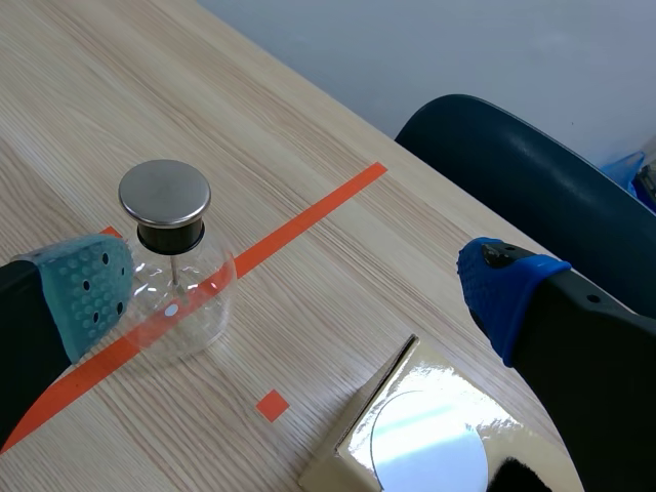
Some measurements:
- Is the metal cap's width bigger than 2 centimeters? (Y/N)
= Y
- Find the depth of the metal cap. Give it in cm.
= 22.4
